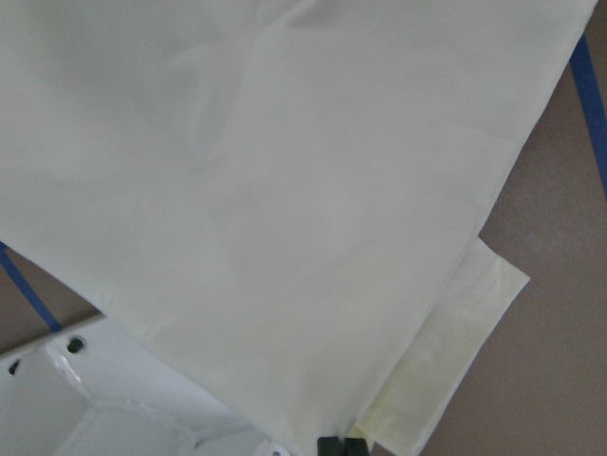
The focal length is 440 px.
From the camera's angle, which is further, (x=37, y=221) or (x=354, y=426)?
(x=37, y=221)

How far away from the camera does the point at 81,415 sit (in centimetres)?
37.0

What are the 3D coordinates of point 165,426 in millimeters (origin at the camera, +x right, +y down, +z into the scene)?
(-116, 166, 365)

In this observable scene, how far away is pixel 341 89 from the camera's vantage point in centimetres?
23.6

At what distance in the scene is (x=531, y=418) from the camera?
31.1cm

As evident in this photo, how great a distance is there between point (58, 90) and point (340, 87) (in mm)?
164

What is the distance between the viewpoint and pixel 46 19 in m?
0.246

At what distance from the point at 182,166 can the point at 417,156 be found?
13.4cm

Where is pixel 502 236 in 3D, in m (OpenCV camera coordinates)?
(0.118, 0.006, 0.263)

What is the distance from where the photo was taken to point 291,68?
237 mm

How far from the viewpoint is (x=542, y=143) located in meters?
0.240

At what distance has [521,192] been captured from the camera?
0.826 feet

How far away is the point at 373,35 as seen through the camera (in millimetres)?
230

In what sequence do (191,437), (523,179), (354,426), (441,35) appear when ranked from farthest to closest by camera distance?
1. (191,437)
2. (523,179)
3. (441,35)
4. (354,426)

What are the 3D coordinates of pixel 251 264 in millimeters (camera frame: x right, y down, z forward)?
(-31, 22, 254)

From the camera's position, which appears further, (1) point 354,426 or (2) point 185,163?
(2) point 185,163

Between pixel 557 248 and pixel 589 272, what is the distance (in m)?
0.026

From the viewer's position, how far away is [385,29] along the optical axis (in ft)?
0.747

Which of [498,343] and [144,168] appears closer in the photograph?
[144,168]

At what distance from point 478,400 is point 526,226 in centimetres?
13.3

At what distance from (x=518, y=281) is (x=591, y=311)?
0.053 meters

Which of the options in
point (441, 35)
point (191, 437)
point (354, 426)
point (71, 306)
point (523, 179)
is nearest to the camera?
point (354, 426)

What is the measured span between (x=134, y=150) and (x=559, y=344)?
0.968ft
